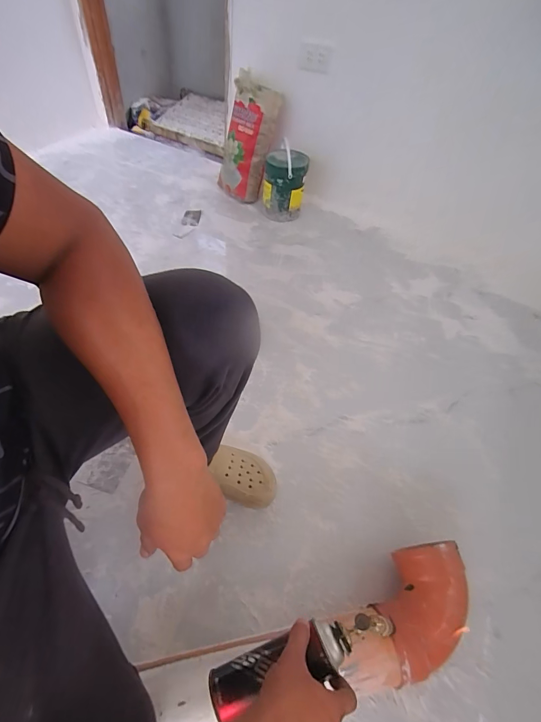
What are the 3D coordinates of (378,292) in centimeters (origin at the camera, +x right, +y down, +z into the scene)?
(36.9, -22.7, 125.7)

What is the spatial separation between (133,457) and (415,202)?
1518 mm

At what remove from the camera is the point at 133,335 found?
29.9cm

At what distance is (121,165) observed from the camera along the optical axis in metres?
1.715

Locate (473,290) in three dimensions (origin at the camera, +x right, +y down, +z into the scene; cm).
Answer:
(71.3, -23.7, 130.9)

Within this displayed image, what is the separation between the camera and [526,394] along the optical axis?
103.6 cm

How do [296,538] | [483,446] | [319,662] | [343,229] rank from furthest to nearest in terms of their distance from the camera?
[343,229] > [483,446] > [296,538] > [319,662]

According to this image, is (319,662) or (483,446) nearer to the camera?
(319,662)

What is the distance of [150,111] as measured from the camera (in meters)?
2.177

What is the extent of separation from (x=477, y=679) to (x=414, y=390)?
0.622 meters

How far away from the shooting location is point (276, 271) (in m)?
1.259

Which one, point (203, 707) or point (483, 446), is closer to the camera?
point (203, 707)

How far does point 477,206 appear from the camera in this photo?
1.646m

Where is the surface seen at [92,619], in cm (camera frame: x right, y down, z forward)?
(-21.5, 31.3, 36.4)

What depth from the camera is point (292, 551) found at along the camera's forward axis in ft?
2.185

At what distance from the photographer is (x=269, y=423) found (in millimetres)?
862

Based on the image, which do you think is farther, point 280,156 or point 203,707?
point 280,156

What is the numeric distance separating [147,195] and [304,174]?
69.7 centimetres

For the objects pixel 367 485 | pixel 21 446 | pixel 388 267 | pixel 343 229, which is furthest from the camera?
pixel 343 229

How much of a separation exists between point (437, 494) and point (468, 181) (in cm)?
136.7

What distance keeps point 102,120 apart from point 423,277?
2004 millimetres

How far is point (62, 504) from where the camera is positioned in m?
0.377

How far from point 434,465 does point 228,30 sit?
6.854 feet
